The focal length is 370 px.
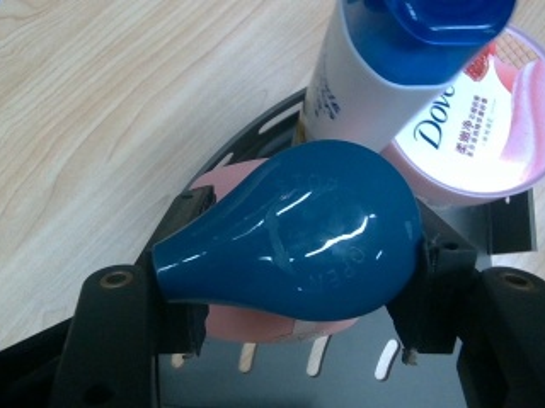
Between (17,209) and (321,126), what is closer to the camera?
(321,126)

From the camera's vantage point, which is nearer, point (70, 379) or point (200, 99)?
point (70, 379)

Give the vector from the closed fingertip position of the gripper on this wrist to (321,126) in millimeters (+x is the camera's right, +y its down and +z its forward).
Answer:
(14, -39, 35)

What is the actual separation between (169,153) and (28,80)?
0.371 ft

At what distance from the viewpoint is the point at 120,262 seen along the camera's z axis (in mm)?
228

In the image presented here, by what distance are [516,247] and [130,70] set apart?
269mm

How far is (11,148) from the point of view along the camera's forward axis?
0.780 feet

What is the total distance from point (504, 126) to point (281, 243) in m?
0.16

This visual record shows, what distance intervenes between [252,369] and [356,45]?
0.618 feet

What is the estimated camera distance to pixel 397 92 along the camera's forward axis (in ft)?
0.33

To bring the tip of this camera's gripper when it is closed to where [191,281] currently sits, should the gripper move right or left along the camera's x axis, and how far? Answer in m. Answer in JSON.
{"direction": "left", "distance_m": 0.022}

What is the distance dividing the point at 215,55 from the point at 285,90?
0.06 m

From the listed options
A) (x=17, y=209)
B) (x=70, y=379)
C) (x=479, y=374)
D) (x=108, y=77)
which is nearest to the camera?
(x=70, y=379)

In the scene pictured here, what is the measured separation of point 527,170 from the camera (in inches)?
6.99

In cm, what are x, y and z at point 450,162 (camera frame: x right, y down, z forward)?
(8.3, -2.0, 17.6)

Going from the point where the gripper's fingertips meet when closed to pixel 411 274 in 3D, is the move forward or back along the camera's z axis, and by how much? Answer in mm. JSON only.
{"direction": "back", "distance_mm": 35}

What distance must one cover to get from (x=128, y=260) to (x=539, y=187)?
274 mm

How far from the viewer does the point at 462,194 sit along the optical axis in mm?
174

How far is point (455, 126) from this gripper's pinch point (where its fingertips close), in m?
0.11

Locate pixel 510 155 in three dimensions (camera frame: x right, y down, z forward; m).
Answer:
(0.112, -0.023, 0.178)

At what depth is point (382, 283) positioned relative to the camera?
0.246 ft

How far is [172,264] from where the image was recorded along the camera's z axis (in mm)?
74

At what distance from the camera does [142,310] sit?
63mm

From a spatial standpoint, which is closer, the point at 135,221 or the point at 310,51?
the point at 135,221

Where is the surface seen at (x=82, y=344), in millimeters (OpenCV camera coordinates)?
(-29, 21, 55)

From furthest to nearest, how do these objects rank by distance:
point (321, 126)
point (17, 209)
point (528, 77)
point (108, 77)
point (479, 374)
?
1. point (108, 77)
2. point (17, 209)
3. point (528, 77)
4. point (321, 126)
5. point (479, 374)

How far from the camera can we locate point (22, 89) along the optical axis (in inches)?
9.69
